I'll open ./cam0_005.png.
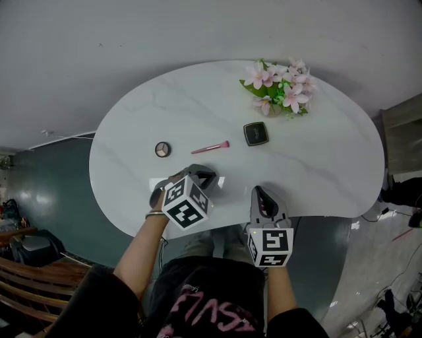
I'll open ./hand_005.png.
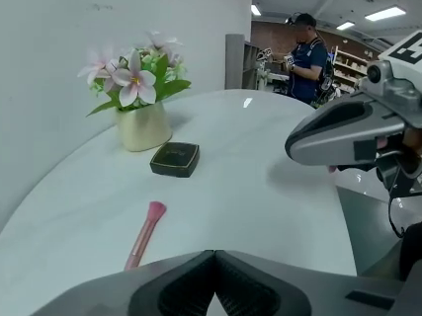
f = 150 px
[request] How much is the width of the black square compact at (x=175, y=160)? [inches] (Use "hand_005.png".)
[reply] 3 in.
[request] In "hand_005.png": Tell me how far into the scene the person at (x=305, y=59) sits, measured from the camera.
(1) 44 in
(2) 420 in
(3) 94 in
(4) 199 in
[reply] 1
